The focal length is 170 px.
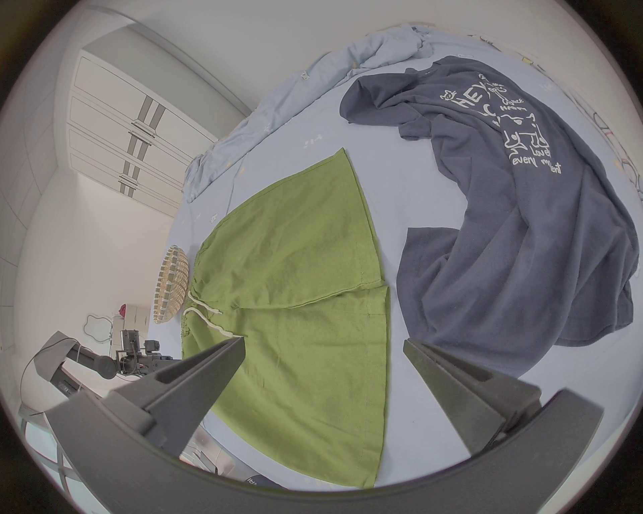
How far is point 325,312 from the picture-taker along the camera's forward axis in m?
0.208

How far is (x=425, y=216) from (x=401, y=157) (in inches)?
4.42

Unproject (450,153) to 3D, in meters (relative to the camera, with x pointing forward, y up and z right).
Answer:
(0.178, 0.140, 0.175)

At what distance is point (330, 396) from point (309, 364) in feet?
0.153

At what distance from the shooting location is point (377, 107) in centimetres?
26.9

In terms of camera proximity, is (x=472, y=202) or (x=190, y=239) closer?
(x=472, y=202)

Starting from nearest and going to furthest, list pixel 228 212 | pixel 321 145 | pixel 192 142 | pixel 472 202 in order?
pixel 472 202 < pixel 321 145 < pixel 228 212 < pixel 192 142

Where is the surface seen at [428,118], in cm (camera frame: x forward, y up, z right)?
(20.6, 22.7, 17.5)

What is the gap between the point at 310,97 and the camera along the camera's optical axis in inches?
17.39

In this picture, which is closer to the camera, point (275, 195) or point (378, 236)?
point (378, 236)

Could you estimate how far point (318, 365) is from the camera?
192 millimetres

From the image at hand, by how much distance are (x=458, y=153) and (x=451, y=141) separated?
0.023 metres

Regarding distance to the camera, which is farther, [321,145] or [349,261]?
[321,145]

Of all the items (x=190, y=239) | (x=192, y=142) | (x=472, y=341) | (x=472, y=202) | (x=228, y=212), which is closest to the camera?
(x=472, y=341)

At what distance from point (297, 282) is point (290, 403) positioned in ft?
0.551

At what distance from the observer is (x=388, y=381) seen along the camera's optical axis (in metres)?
0.150

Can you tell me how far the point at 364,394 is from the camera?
155mm

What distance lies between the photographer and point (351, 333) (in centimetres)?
18.4

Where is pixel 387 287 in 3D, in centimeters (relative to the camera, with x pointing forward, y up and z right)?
(17.6, -3.2, 7.1)

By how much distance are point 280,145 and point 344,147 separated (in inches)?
9.86

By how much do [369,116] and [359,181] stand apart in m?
0.162

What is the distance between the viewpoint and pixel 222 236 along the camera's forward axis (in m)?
0.382

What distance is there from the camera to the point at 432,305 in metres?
0.135
